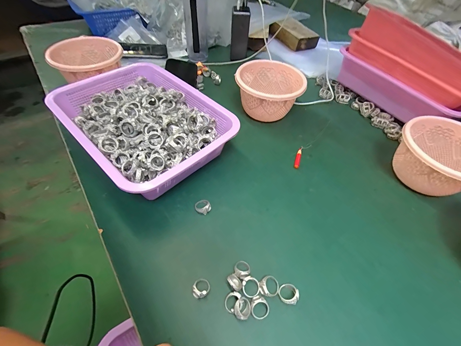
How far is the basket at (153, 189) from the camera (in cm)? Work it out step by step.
Edge pixels: (68, 84), (164, 193)
Real span parallel to the image plane ~ 27.4 cm
Span in pixels = sqrt((164 - 68)**2 + (193 - 84)**2) = 145 px
Focal length ~ 220 px
Depth = focal length * real span / span in pixels = 220 * 27.4 / 145 = 41.6 cm
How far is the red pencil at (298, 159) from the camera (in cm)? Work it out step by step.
Edge pixels: (299, 147), (295, 169)
Real span parallel to the image plane ~ 4.3 cm
Span in pixels = sqrt((299 - 295)**2 + (169 - 147)**2) = 22 px
Depth = focal length * real span / span in pixels = 220 * 4.3 / 22 = 43.0 cm
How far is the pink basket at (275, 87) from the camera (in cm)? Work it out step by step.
Edge pixels: (235, 81), (307, 81)
Real span parallel to the image plane ~ 16.4 cm
Span in pixels = 307 - 235 = 72 px
Depth = focal length * real span / span in pixels = 220 * 16.4 / 72 = 50.1 cm
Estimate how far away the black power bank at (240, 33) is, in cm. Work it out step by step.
Edge pixels: (242, 5), (239, 60)
Real span parallel to the image plane ~ 15.7 cm
Span in pixels = sqrt((242 - 239)**2 + (60 - 5)**2) = 55 px
Depth = focal length * real span / span in pixels = 220 * 15.7 / 55 = 62.8 cm
